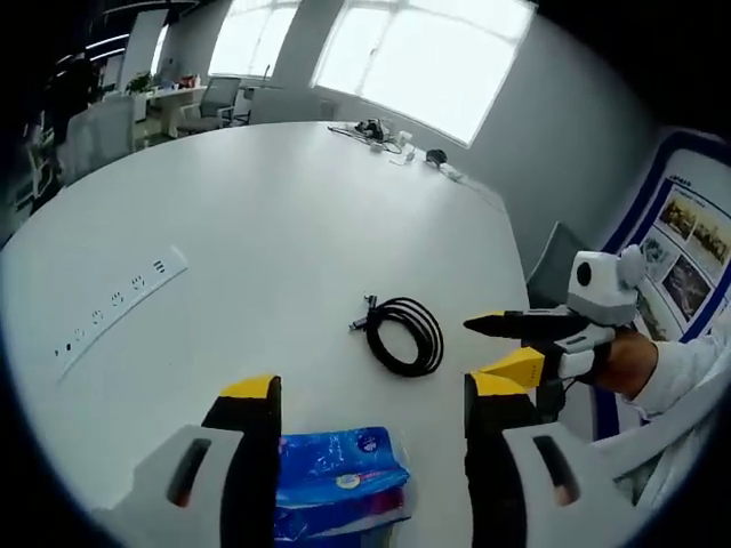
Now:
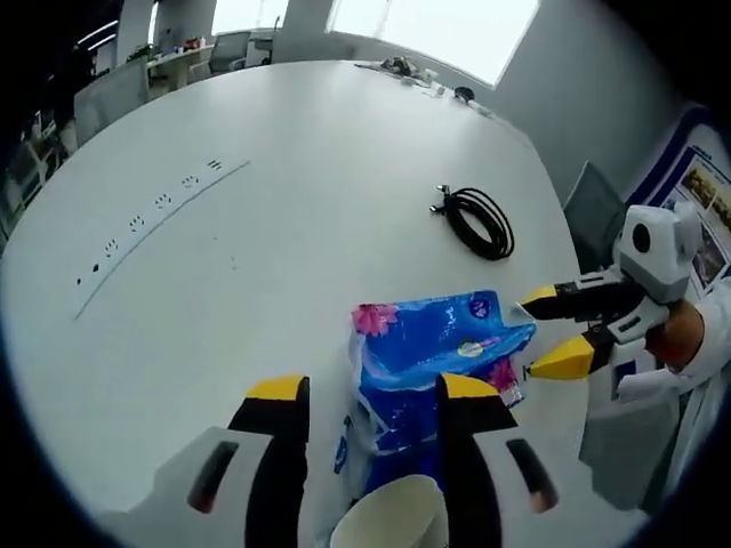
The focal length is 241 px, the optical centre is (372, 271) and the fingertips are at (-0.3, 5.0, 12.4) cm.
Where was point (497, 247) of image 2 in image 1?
[418, 365]
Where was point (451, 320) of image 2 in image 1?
[335, 454]
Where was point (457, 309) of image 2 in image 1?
[344, 444]
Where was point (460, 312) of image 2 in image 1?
[348, 446]
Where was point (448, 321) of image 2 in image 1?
[332, 454]
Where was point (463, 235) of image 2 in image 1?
[380, 355]
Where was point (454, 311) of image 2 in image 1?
[337, 446]
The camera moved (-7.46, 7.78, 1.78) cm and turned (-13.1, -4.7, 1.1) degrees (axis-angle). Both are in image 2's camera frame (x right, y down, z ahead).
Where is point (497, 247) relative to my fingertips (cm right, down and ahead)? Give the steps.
Match in image 1: (418, 365)
Lens distortion: too large to triangulate
Estimated depth ≈ 27.6 cm
Right of the camera ≈ 15.8 cm
Down from the camera ≈ -3.0 cm
From the fingertips = (right, down, depth) − fingertips = (15.8, -3.0, 27.6) − (-0.3, 5.0, 12.4) = (16.1, -8.0, 15.2) cm
Would closing now pinch that exact spot? no
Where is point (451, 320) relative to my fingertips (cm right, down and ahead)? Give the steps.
Match in image 1: (335, 454)
Lens distortion: too large to triangulate
Estimated depth ≈ 17.5 cm
Right of the camera ≈ 6.0 cm
Down from the camera ≈ 3.8 cm
From the fingertips = (right, down, depth) − fingertips = (6.0, 3.8, 17.5) − (-0.3, 5.0, 12.4) = (6.3, -1.2, 5.1) cm
Would closing now pinch that exact spot? no
